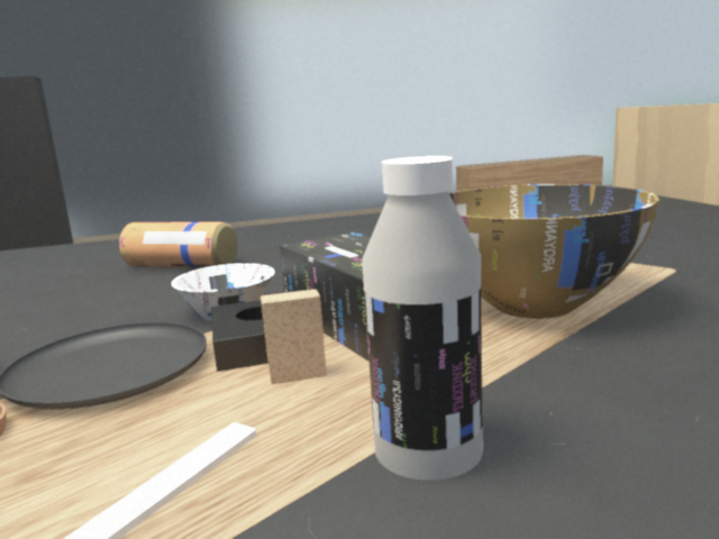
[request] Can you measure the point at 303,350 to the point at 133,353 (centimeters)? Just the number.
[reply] 14.5
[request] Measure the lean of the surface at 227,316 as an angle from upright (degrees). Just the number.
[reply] 90
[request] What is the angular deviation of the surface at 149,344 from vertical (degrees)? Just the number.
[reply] 90
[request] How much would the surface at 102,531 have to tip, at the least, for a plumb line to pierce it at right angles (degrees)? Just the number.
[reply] 1
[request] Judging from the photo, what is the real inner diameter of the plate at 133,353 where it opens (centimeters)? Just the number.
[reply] 13.0
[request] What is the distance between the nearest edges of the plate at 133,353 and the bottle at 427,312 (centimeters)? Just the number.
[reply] 14.4
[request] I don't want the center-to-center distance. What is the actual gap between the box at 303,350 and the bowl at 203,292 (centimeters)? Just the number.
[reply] 10.6
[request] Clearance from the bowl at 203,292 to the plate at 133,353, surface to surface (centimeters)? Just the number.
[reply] 2.7
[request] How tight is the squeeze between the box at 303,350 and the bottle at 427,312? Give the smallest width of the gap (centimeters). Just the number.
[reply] 7.6
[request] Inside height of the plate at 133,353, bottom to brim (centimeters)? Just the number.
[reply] 0.9
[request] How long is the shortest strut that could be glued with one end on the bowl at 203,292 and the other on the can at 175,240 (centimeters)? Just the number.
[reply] 10.1
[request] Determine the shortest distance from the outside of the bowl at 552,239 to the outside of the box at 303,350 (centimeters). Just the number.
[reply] 11.1
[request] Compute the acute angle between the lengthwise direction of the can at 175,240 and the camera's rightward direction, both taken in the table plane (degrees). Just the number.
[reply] 19
